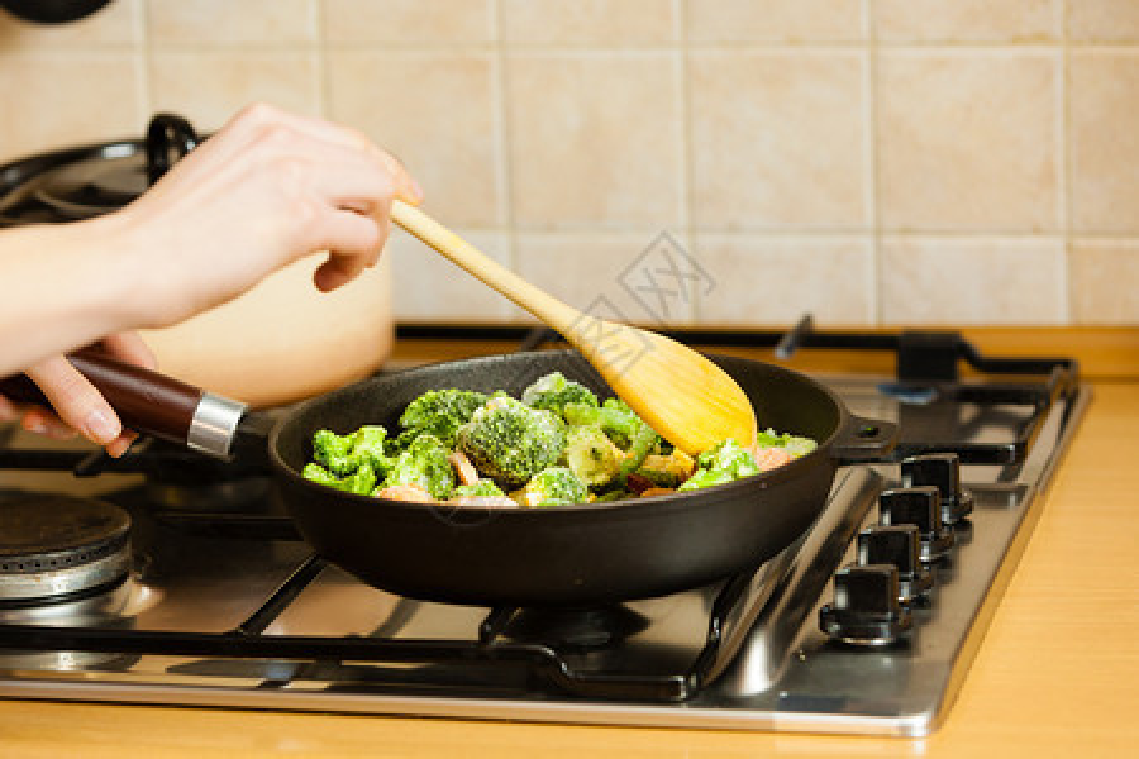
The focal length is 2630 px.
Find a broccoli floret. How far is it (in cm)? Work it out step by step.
Location: (512, 441)
Endpoints: (456, 438), (563, 441)
Span in pixels = sqrt((563 - 456)**2 + (441 - 438)**2) = 107 px
Real span ~ 5.0 cm
Depth = focal length * real span / span in pixels = 2630 * 5.0 / 107 = 122.9 cm
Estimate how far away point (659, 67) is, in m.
1.623
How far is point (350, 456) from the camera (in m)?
1.247
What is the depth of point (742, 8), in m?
1.595
